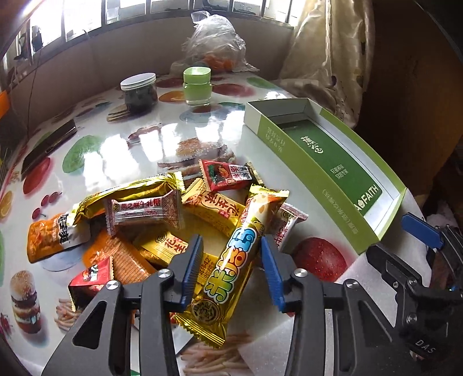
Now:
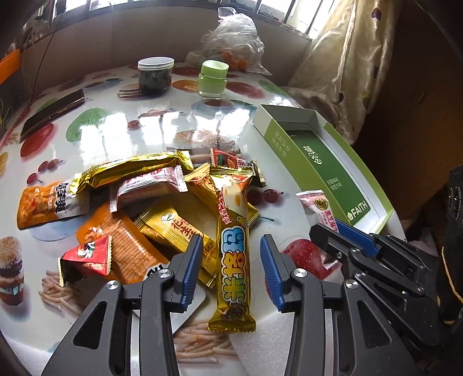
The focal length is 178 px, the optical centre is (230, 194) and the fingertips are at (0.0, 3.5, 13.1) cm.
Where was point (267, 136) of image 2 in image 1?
[260, 134]
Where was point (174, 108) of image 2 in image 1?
[164, 122]
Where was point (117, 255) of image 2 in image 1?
[119, 277]
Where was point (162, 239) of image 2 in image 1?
[157, 260]
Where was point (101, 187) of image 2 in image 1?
[96, 216]
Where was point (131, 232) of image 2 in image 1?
[131, 253]
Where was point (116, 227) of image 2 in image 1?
[117, 249]
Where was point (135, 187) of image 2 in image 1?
[128, 211]
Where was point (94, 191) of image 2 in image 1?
[91, 220]
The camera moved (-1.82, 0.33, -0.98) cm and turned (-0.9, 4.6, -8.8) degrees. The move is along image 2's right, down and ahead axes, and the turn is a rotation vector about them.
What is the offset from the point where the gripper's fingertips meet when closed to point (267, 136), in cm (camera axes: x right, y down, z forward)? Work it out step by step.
In image 1: (260, 134)
Lens distortion: small
Corrected for the turn = (260, 134) rotated by (0.9, -4.6, 8.8) degrees = (255, 136)
Shift in x = 255 - 267 = -12 px
Pixels from centre = 255 - 230 = 25 px
Depth = (focal length * move right - pixels from centre * move ahead) / shift = (178 * (-1.82) - 25 * (-0.98)) / (-12) = (-323.96 - (-24.5)) / (-12) = -299.46 / (-12) = 25.0 cm
Right of the camera: about 5.5 cm
Down from the camera: about -8.5 cm
From the fingertips = (right, down, depth) - fingertips = (5.5, -8.5, 25.0) - (0.0, 3.5, 13.1) = (5.5, -12.0, 11.9) cm
If I closed now, would that point be between the fingertips? no
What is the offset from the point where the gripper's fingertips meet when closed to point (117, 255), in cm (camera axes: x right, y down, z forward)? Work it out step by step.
In image 1: (119, 277)
Lens distortion: too large to triangulate
Depth by eye: about 11.4 cm
Right of the camera: about -8.9 cm
Down from the camera: about 4.8 cm
From the fingertips = (right, down, depth) - fingertips = (-8.9, 4.8, 11.4) - (0.0, 3.5, 13.1) = (-8.9, 1.3, -1.7) cm
If I closed now, would that point be between the fingertips? no
